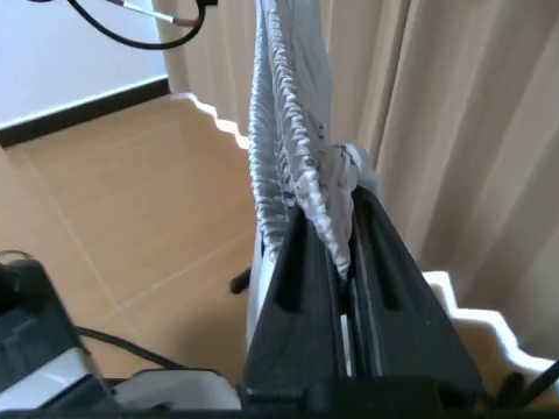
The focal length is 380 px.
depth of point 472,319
100.7 cm.
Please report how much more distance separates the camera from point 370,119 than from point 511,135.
23.1 cm.
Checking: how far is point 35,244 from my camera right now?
125.1 cm.
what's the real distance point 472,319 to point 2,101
183.7 cm.
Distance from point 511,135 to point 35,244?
137.8 cm.
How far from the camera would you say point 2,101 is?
154.0 cm.
